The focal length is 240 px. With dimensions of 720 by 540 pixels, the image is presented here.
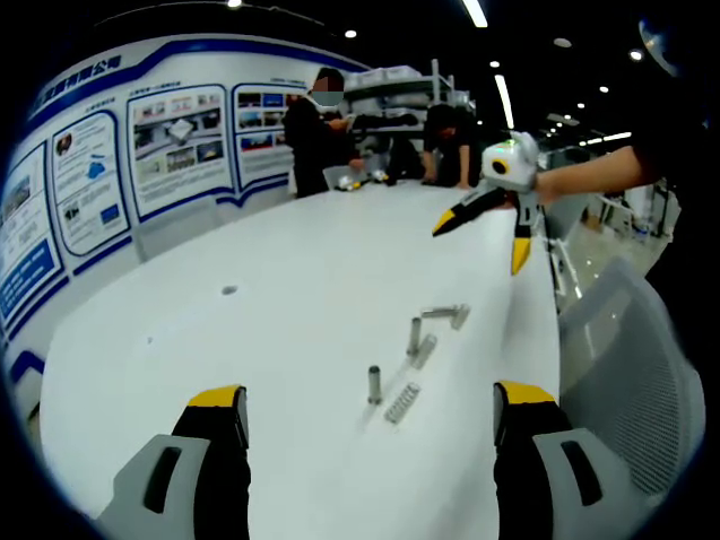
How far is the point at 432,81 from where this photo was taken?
1726 millimetres

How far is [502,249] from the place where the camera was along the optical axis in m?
0.575

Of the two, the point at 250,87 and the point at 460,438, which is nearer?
the point at 460,438

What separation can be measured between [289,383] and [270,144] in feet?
8.172

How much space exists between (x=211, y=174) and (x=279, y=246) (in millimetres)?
1730

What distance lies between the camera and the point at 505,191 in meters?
0.301

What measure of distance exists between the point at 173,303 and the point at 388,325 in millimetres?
469

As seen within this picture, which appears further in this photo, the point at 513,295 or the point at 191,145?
the point at 191,145

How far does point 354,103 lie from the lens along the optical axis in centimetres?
279.6

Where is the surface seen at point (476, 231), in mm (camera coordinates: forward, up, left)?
(701, 127, -373)

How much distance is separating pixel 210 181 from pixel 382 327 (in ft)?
7.034

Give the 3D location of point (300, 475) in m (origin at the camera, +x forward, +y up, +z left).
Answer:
(0.161, -0.195, 0.059)

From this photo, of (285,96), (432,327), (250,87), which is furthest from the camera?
(285,96)

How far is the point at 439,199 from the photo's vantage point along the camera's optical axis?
3.655 ft

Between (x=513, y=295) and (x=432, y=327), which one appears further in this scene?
(x=513, y=295)

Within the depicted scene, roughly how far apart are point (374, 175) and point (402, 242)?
111.5 cm

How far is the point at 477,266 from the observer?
499mm

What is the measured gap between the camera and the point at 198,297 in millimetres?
437

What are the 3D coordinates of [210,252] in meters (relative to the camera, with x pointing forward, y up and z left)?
(0.664, 0.059, 0.481)

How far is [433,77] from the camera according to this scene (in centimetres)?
160.6

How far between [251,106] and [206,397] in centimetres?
255.9

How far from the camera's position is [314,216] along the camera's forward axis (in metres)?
0.917

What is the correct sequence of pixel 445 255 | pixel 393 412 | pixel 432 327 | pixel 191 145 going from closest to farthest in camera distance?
pixel 393 412
pixel 432 327
pixel 445 255
pixel 191 145
